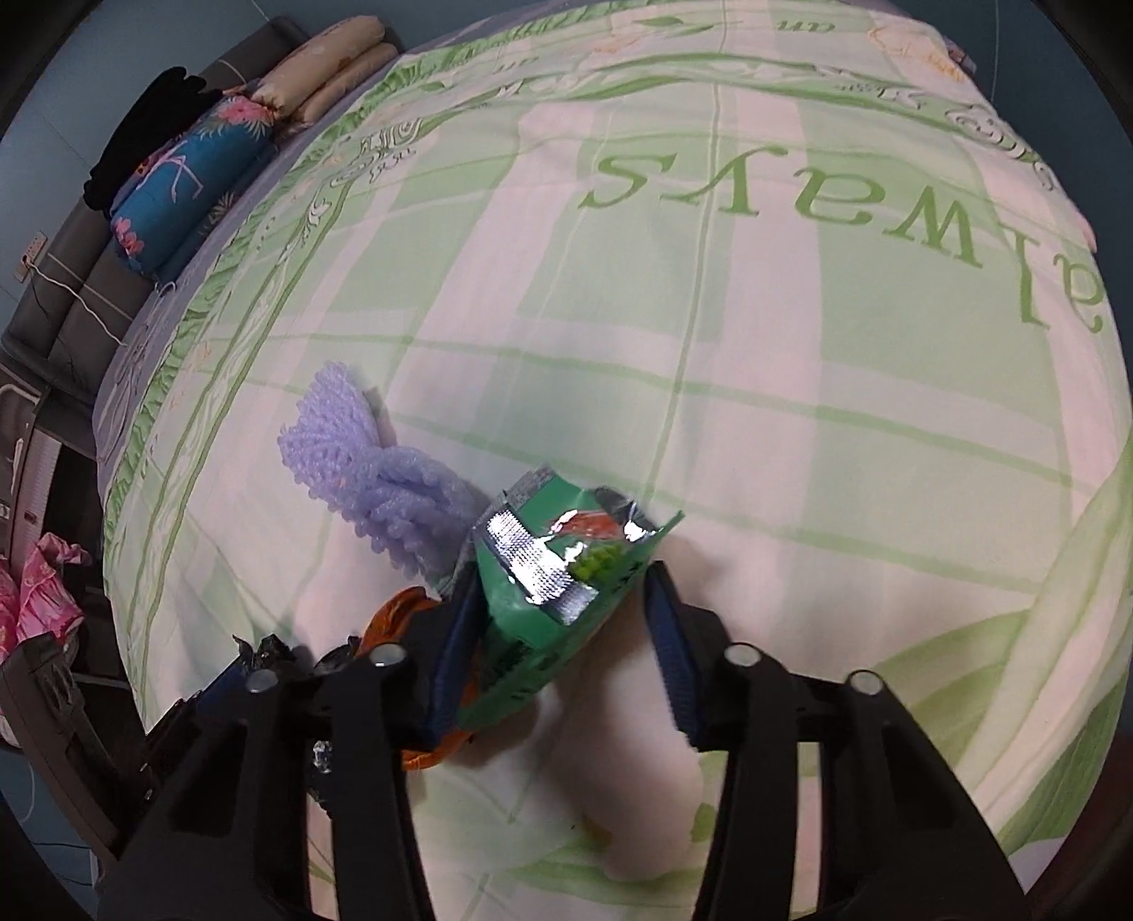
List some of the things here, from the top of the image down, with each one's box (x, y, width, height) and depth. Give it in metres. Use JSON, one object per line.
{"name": "purple mesh sponge", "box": [278, 363, 209, 220], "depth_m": 0.142}
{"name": "orange wrapper", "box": [357, 587, 119, 184], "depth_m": 0.127}

